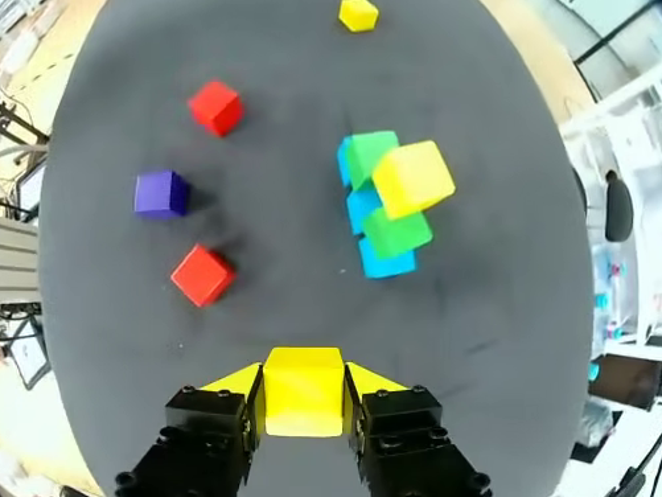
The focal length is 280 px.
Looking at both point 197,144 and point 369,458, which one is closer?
point 369,458

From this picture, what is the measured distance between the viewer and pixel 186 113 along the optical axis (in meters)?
0.206

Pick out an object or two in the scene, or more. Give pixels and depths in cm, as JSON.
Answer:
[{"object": "yellow cube", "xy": [303, 389], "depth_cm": 9.1}]

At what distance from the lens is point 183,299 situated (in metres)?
0.190

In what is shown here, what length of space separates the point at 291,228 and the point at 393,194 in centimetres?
9.3

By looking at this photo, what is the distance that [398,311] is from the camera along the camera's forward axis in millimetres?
215

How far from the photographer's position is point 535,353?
23.6 cm

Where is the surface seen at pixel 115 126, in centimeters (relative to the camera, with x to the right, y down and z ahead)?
(-20.7, -12.6, 19.4)

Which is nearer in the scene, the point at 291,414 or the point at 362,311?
the point at 291,414

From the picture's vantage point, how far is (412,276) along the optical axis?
0.220m

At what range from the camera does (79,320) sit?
0.556 ft

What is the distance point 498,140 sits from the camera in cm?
25.6

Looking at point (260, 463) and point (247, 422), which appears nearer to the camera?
point (247, 422)

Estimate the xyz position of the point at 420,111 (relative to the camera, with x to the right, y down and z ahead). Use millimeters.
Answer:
(89, -135, 242)

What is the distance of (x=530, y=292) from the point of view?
24.1cm

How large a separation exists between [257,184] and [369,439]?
19.2 centimetres

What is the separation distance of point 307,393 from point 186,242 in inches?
6.19

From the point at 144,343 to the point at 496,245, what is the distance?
0.326 m
